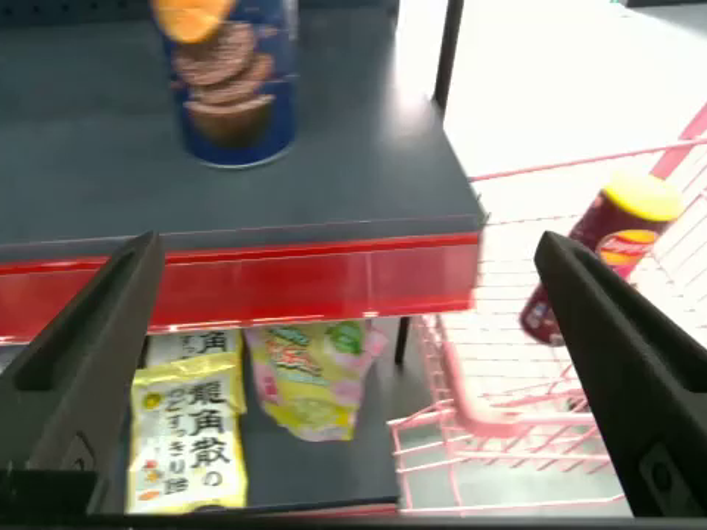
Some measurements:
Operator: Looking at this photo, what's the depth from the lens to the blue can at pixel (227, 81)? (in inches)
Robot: about 8.1 in
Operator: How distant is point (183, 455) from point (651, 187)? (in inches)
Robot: about 20.1 in
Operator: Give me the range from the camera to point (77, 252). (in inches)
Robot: about 8.0 in
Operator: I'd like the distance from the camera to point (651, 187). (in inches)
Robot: about 17.4 in
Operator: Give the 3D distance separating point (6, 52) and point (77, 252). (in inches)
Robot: about 10.1 in
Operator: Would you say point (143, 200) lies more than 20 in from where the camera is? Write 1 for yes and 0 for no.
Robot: 0
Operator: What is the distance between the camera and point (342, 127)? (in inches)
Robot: about 10.5 in
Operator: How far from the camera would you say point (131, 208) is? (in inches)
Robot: about 8.6 in
